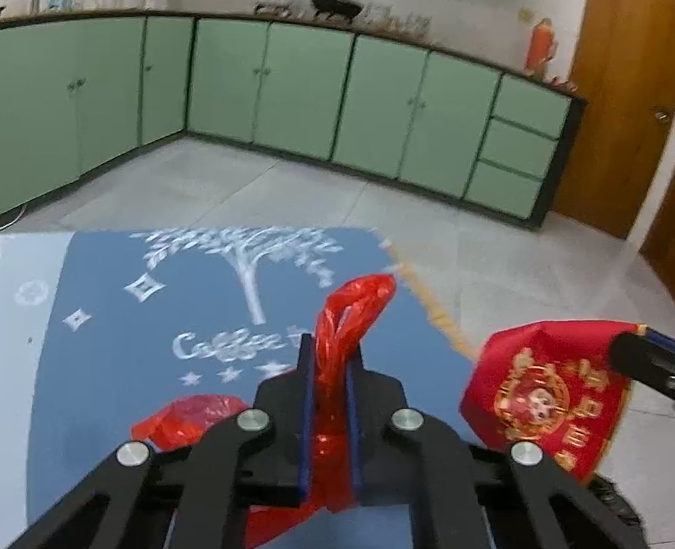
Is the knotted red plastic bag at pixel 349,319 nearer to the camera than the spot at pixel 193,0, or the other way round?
knotted red plastic bag at pixel 349,319
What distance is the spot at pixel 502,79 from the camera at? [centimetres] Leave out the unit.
153.2
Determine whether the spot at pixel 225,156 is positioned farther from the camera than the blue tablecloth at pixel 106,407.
Yes.
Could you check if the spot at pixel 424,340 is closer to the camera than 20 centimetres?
No.
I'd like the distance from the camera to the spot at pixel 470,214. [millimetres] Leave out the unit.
1913
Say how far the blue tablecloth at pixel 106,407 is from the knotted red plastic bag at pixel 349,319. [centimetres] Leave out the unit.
17.9
